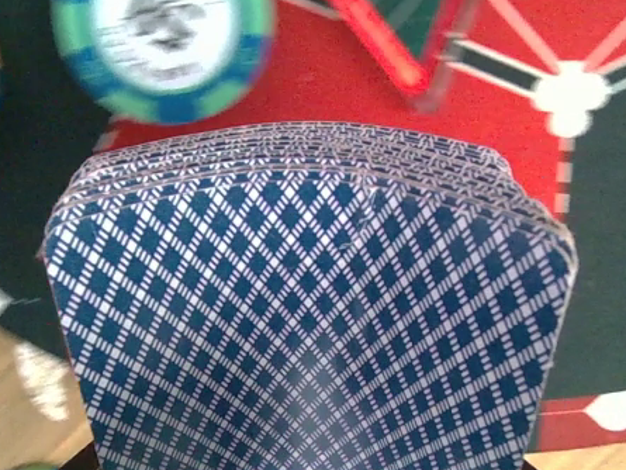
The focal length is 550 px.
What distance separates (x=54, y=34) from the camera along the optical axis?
0.396 feet

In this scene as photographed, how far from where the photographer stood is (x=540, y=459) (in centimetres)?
16.1

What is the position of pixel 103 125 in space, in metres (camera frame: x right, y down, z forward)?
(-0.048, -0.025, 0.126)

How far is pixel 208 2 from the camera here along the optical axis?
105 mm

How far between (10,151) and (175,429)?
9.2 cm

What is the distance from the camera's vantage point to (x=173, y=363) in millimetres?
63

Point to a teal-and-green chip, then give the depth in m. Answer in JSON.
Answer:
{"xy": [161, 10], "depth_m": 0.105}

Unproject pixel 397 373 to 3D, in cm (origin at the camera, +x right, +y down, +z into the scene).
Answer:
(1.0, 1.6, 6.3)

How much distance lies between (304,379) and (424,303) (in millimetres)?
17

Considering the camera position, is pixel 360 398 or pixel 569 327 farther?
pixel 569 327

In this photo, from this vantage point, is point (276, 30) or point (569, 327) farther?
point (569, 327)

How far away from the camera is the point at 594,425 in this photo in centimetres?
15.7

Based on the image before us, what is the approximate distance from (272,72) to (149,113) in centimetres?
3.1

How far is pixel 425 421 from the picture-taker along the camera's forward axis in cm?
6.5

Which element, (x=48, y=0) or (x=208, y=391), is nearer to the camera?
(x=208, y=391)

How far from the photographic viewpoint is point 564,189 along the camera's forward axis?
13.9 cm

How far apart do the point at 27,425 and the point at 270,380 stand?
0.380 ft

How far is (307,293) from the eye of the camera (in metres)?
0.062
